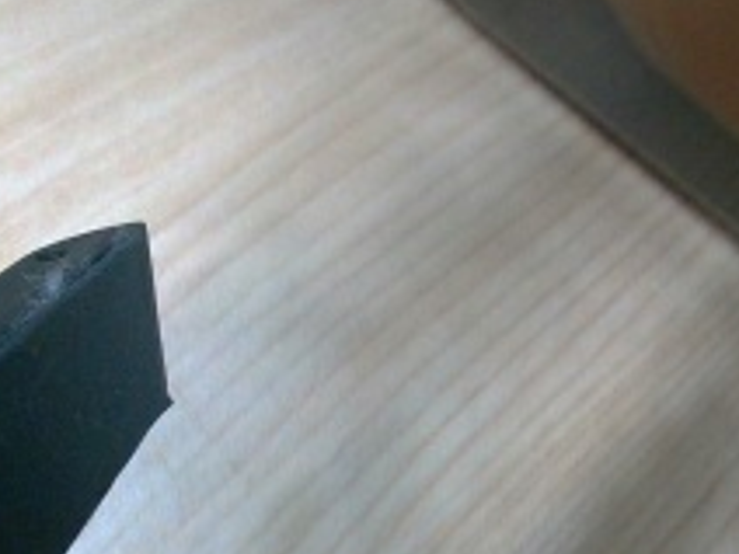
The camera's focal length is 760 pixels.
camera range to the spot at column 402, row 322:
5.6 in
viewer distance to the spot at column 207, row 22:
7.0 in
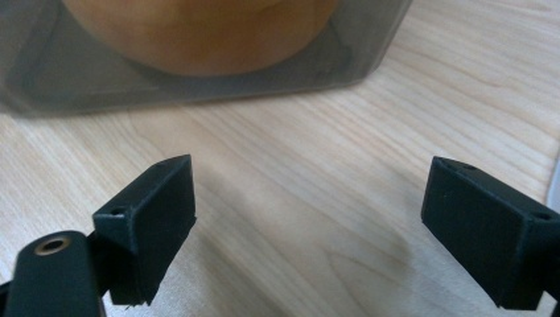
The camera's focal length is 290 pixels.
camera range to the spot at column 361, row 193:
4.6 in
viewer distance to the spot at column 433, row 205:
3.4 in
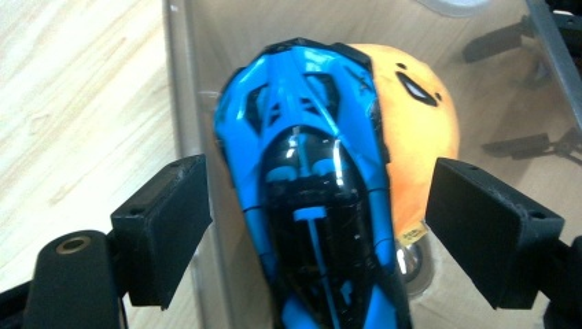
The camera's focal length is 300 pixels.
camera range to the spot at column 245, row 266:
8.8 in
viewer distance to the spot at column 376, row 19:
10.8 in
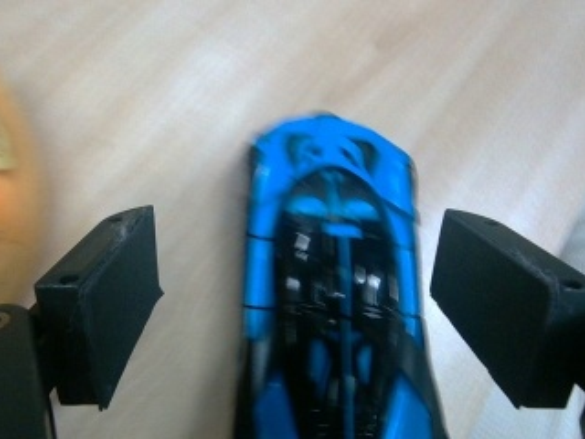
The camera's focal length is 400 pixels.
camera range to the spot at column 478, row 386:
6.4 in
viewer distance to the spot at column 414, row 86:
8.4 in
